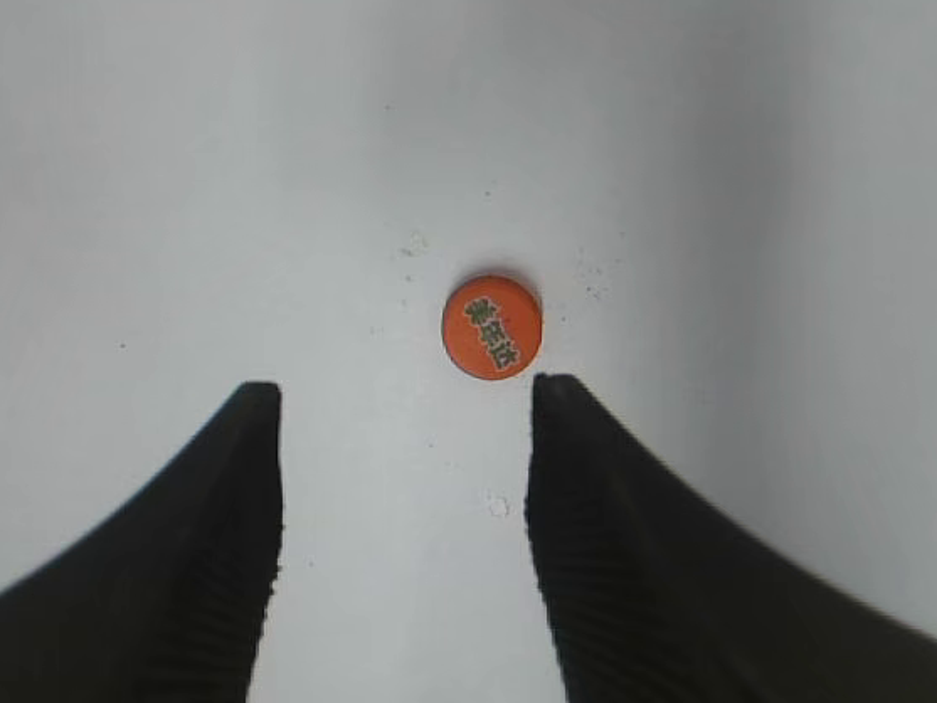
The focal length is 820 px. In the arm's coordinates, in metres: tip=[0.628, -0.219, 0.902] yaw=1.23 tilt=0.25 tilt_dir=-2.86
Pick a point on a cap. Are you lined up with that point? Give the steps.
Cap: at (493, 327)
Spot straight below the gripper: (462, 269)
Gap right in the picture ≈ 0.009 m
Gap up in the picture ≈ -0.015 m
Picture right, in the arm's axes = (cos(yaw), sin(yaw)) = (cos(1.23), sin(1.23)) = (0.334, 0.942)
Picture up, in the arm's axes = (-sin(yaw), cos(yaw)) = (-0.942, 0.334)
Move = gap right × picture right + gap up × picture up = 0.009 × (0.334, 0.942) + (-0.015) × (-0.942, 0.334) = (0.017, 0.003) m
Target = tip + move = (0.628, -0.219) + (0.017, 0.003) = (0.645, -0.216) m
Length of the move = √(0.017² + 0.003²) = 0.017 m
Lined up (within 0.02 m)? 0.017 < 0.02, so yes
